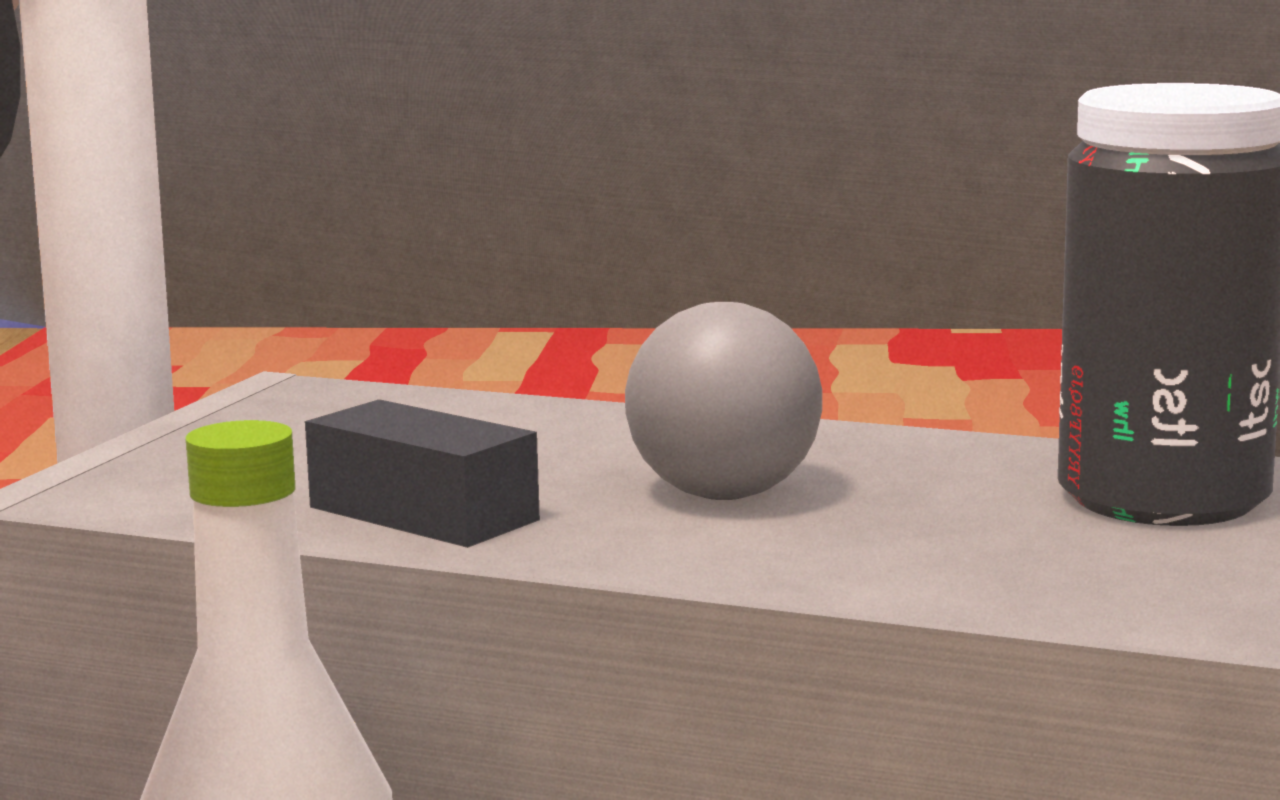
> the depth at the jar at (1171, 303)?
672 mm
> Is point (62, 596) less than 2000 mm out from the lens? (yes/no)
yes
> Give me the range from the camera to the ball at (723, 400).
695 mm
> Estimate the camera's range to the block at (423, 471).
693 mm
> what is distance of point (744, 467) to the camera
704 mm
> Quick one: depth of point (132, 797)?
734 mm
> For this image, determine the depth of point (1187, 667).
587 mm
